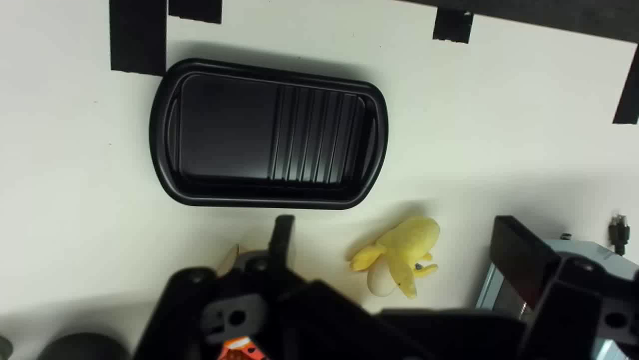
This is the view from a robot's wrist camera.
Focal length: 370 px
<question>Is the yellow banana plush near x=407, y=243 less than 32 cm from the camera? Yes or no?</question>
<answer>no</answer>
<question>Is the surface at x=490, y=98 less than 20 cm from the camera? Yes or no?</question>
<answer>no</answer>
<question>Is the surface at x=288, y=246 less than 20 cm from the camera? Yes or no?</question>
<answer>yes</answer>
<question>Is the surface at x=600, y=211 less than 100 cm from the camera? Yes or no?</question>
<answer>yes</answer>
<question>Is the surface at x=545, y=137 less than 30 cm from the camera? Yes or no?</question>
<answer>no</answer>
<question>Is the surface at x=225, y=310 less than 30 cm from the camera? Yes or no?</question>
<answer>yes</answer>
